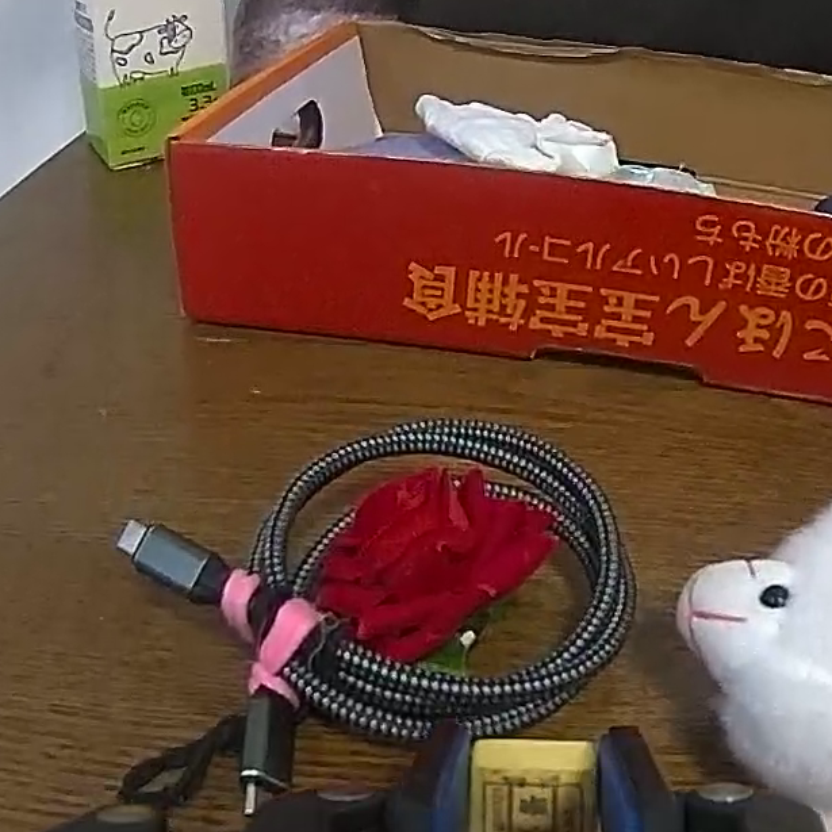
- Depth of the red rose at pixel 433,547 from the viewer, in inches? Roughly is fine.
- About 8 in
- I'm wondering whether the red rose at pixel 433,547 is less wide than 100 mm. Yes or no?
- Yes
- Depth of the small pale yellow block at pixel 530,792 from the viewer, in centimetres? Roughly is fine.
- About 14 cm
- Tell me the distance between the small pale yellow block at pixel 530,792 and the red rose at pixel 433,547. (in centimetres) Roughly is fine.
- About 8 cm
